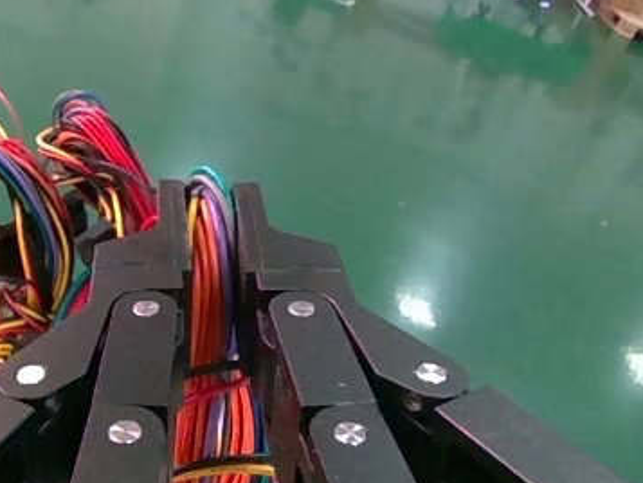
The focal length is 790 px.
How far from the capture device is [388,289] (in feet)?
6.884

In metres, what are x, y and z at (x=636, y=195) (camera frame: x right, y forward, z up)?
(1.096, 3.081, 0.171)

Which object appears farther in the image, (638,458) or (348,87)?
(348,87)

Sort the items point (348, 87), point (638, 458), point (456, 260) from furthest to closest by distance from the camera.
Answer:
point (348, 87) → point (456, 260) → point (638, 458)

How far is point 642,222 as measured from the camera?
114.84 inches

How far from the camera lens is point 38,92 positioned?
215.4 cm

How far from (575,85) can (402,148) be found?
1455 mm

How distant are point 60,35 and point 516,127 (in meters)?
1.767

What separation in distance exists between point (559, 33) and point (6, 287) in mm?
4523

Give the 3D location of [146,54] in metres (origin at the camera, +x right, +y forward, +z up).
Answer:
(-0.596, 2.606, 0.638)

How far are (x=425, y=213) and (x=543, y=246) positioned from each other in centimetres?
38.0

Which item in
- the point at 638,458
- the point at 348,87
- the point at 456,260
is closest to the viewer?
the point at 638,458

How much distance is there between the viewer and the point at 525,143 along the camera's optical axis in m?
3.116

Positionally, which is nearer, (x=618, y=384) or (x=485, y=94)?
(x=618, y=384)

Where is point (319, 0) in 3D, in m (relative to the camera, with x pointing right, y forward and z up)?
(-0.016, 3.575, 1.089)

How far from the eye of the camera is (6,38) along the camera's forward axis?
7.662 feet

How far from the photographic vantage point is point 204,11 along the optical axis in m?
3.045

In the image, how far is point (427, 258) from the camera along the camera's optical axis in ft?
7.457

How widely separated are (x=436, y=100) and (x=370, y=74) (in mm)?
269

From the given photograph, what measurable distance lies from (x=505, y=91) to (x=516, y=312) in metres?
1.520

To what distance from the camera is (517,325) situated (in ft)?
7.170

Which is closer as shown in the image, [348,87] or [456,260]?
[456,260]

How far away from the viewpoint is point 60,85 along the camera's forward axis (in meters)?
2.236
